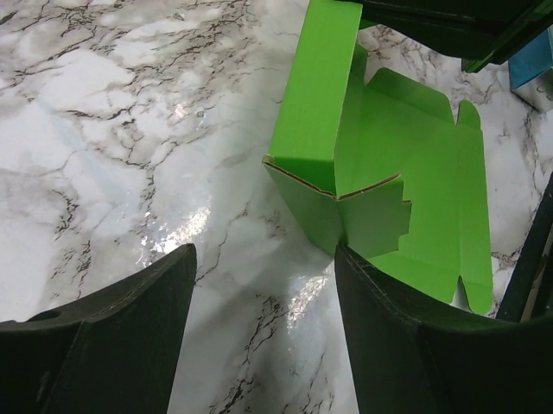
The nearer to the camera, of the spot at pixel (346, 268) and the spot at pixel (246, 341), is the spot at pixel (346, 268).
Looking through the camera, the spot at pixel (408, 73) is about 28.0 cm away.
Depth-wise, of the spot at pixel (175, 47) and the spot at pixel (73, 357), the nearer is the spot at pixel (73, 357).
